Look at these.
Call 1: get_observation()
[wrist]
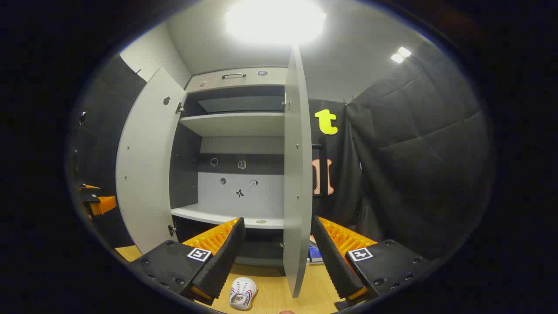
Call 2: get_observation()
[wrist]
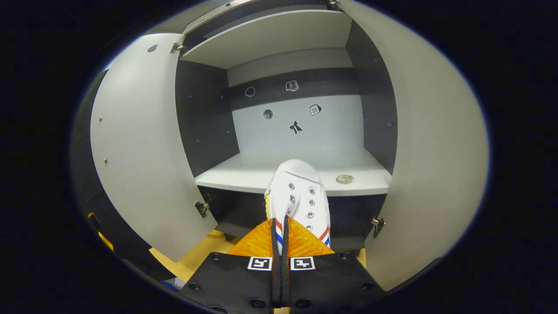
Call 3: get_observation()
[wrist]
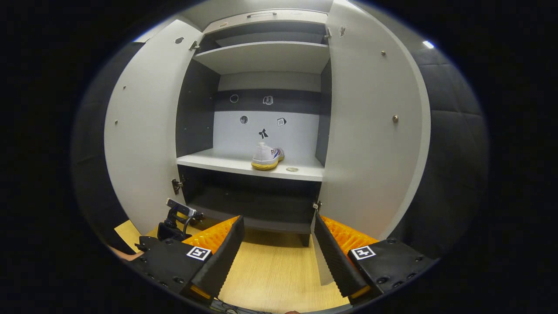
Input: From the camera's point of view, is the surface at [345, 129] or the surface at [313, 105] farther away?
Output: surface at [313, 105]
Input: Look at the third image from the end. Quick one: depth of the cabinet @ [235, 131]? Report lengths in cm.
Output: 65.7
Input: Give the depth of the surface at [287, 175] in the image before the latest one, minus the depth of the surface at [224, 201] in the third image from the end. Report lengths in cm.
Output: -49.4
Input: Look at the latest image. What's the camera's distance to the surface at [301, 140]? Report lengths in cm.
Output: 58.3
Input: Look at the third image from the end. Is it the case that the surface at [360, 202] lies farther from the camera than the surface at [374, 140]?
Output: yes
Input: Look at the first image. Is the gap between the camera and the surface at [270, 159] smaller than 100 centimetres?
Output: yes
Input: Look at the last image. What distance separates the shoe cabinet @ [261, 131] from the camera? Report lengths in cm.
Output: 58.0
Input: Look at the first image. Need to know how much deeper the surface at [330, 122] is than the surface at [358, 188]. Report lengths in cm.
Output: 18.4
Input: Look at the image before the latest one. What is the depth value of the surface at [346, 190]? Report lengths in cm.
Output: 21.3
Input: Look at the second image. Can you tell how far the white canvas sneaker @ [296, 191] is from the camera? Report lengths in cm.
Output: 15.6
